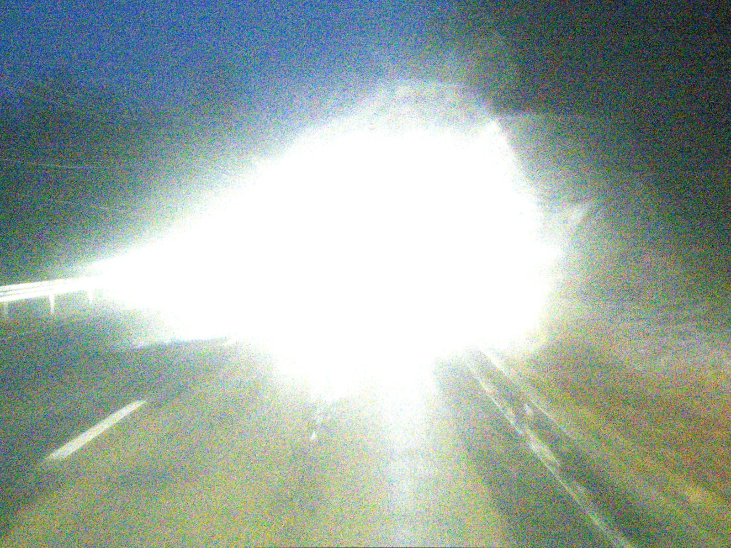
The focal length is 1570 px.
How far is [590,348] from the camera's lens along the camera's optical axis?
819 inches

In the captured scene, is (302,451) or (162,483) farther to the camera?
(302,451)

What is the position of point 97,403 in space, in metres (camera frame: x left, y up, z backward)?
(2.61, -1.26, -15.23)

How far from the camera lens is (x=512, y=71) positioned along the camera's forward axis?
53318 mm

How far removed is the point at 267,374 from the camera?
739 inches

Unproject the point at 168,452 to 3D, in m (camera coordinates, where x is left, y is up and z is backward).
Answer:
(1.49, -1.34, -11.86)

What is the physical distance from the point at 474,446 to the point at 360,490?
7.73 feet

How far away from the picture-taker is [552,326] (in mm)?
26162

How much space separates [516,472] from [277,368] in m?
8.72

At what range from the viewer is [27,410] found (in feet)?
48.5

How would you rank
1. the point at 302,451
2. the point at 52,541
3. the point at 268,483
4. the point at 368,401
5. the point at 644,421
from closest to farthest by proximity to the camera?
the point at 52,541, the point at 268,483, the point at 302,451, the point at 644,421, the point at 368,401

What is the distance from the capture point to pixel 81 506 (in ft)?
30.2

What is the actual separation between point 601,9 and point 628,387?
21633 millimetres

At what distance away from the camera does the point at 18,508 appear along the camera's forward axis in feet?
30.0

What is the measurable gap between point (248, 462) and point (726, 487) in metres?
3.53

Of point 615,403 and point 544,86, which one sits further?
point 544,86

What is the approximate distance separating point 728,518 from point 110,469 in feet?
15.2

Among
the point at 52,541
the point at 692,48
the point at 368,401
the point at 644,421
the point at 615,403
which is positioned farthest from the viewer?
the point at 692,48

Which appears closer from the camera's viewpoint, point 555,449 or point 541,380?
point 555,449

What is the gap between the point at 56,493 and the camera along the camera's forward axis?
31.7ft

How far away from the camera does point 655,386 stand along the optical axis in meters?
15.1

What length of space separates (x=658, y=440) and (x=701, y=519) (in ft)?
11.4

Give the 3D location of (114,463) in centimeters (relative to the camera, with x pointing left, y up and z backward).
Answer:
(178, -134, -1113)
